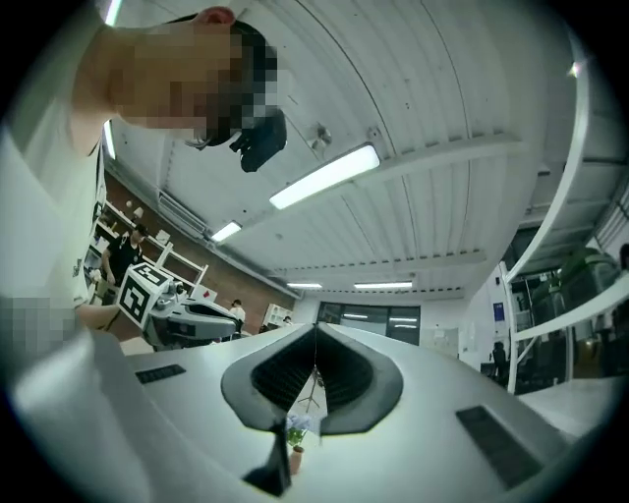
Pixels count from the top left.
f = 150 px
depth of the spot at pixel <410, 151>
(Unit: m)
1.103 m

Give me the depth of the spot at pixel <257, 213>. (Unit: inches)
98.6 in

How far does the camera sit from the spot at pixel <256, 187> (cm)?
197.7 cm

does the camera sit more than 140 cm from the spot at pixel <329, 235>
yes

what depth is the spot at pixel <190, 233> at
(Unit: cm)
328.5 cm

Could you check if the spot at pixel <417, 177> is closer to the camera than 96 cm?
no

